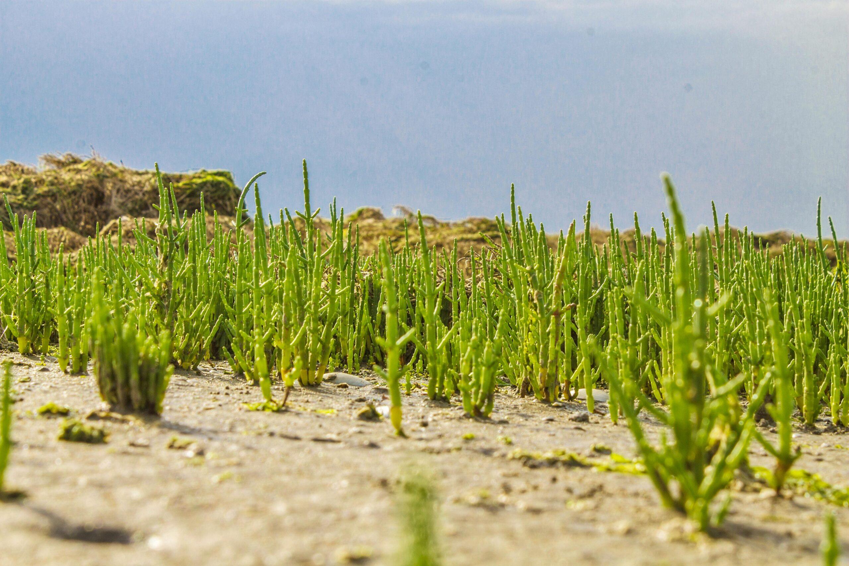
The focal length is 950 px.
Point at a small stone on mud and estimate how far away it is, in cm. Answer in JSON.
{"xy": [346, 379], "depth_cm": 88.1}
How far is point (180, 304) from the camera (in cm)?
85.5
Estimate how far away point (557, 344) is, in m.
0.802
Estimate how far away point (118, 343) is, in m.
0.634
